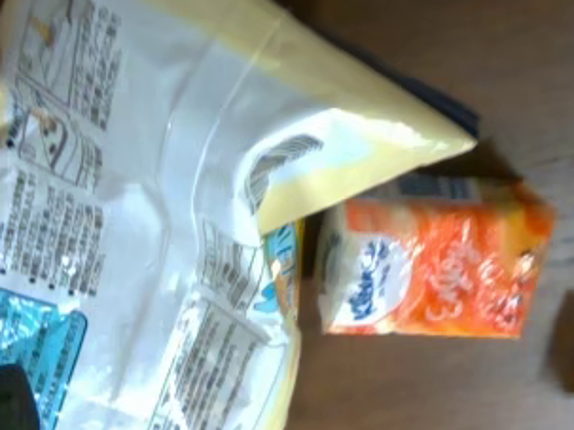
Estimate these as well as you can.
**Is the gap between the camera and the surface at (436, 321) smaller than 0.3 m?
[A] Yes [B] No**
[A] Yes

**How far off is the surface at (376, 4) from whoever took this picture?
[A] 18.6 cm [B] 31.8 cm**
[A] 18.6 cm

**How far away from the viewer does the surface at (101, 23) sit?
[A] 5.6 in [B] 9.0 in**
[A] 5.6 in

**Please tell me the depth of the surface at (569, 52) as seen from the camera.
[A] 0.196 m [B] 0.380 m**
[A] 0.196 m

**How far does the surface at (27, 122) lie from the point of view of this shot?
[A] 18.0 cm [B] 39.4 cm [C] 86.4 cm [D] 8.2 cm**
[A] 18.0 cm

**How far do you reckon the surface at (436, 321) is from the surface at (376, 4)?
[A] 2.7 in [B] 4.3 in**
[B] 4.3 in

